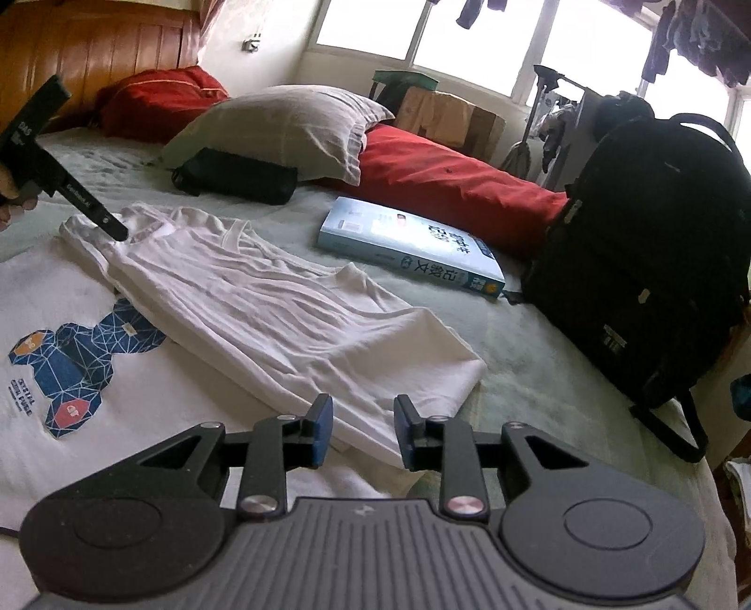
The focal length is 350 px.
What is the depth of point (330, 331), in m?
0.26
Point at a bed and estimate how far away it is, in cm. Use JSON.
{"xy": [540, 376], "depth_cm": 33.1}
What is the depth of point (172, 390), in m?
0.19
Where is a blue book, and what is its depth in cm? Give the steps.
Location: (413, 249)
Edge pixels: (325, 219), (504, 275)
Size in pixels = √((504 − 325)² + (275 − 219)²) = 188 px
Real size ≈ 26.0 cm
Distance from the camera = focal length × real size ÷ size in pixels = 350 × 26.0 ÷ 188 = 48.4 cm
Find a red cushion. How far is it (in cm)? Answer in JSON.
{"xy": [446, 183], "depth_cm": 64.5}
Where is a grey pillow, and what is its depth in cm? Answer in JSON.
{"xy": [282, 127], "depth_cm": 56.4}
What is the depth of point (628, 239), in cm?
36.8
